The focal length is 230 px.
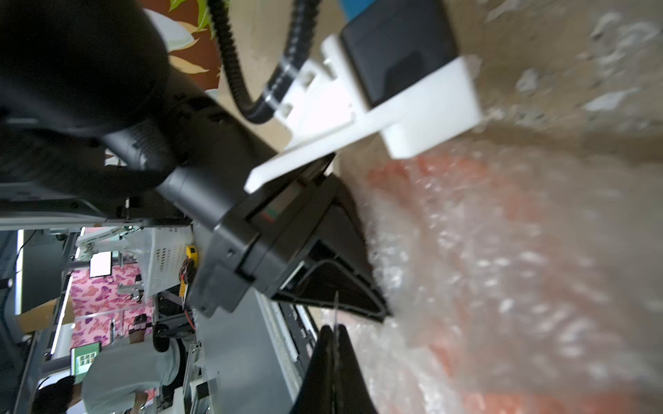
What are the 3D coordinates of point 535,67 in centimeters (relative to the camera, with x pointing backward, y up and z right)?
(-9.7, 5.4, 8.7)

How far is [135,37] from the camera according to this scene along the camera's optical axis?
83mm

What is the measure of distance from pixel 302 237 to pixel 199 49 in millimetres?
600

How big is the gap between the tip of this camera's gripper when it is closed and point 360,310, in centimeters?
4.5

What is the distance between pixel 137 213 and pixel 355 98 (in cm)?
33.3

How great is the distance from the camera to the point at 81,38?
72 millimetres

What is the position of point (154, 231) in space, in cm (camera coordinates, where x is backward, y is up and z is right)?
(-64.4, -6.5, -48.4)

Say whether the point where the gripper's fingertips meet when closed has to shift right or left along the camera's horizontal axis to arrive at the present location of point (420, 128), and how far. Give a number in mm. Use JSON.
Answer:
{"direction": "right", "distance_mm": 30}

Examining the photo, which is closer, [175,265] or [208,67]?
[208,67]

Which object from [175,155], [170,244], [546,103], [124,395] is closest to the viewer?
[546,103]

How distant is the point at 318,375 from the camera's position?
6.8 cm

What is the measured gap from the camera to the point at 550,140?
0.093 metres

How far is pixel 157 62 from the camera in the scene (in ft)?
0.310

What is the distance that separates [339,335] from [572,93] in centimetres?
12.3

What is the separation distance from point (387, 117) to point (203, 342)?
736mm

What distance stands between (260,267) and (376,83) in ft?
0.243

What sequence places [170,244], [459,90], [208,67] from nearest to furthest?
[459,90] → [208,67] → [170,244]

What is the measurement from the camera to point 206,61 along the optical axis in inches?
20.80

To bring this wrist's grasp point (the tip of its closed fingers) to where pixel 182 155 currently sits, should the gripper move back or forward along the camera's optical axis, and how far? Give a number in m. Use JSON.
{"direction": "forward", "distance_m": 0.022}

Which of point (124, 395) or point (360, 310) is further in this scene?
point (124, 395)

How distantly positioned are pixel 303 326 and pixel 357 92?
22.5 cm

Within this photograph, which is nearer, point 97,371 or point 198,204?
point 198,204

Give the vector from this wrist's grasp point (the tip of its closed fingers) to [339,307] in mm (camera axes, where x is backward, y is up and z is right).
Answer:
(-43, -5, 6)

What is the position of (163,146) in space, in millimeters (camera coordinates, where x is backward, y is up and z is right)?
(-115, 27, -82)

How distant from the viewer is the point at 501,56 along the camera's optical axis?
0.348 feet

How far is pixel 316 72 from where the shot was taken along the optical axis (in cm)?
9.1

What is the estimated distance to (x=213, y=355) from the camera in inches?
20.94
